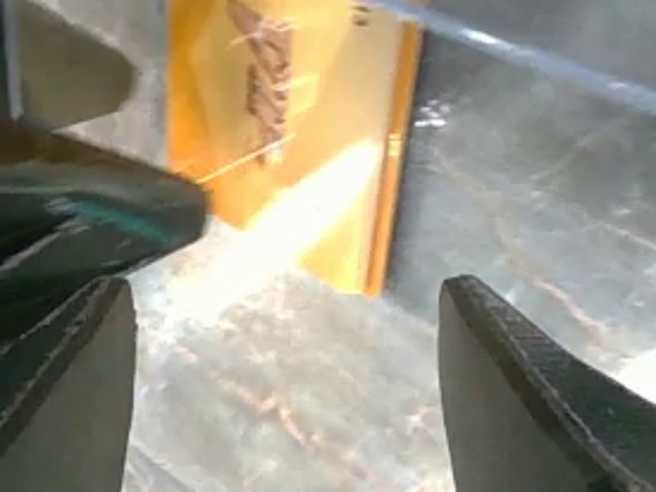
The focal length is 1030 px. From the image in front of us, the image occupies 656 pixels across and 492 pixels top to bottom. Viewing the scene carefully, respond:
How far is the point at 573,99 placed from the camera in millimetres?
163

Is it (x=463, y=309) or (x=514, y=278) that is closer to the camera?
(x=463, y=309)

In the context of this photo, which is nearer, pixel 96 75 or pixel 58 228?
pixel 58 228

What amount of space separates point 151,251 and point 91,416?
80 mm

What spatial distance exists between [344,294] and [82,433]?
11.3cm

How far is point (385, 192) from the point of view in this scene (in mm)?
200

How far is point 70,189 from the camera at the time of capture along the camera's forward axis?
6.33 inches

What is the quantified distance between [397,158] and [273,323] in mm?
61

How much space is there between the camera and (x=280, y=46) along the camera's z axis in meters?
0.197

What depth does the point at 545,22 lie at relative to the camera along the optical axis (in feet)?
0.525

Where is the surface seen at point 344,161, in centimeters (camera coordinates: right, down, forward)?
(0.3, -1.7, 20.3)

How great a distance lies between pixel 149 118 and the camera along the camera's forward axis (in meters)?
0.237

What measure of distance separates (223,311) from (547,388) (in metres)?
0.155

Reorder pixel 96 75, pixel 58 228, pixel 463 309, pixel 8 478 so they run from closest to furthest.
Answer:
1. pixel 8 478
2. pixel 463 309
3. pixel 58 228
4. pixel 96 75

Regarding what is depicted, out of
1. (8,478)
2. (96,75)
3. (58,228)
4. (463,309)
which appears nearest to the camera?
(8,478)

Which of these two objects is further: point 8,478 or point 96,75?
point 96,75

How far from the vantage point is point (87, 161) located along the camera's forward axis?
16.3 cm

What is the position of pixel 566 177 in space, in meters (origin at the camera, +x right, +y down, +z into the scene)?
(0.039, -0.011, 0.170)

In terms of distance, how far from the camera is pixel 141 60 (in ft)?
0.756

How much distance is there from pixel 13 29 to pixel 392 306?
91mm

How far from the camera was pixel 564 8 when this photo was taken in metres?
0.157

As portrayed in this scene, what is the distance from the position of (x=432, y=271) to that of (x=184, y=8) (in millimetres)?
74

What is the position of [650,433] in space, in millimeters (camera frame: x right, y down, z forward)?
(28, 16, 91)
